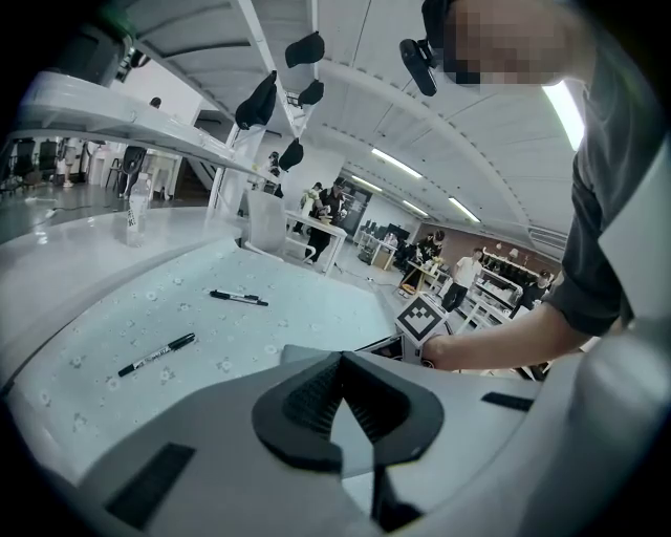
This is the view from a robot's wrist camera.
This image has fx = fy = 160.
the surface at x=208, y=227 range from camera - 0.71 m
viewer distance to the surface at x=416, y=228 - 4.50 m
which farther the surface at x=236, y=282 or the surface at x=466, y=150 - the surface at x=466, y=150
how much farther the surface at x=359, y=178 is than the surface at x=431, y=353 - 3.92 m
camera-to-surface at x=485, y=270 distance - 3.13 m
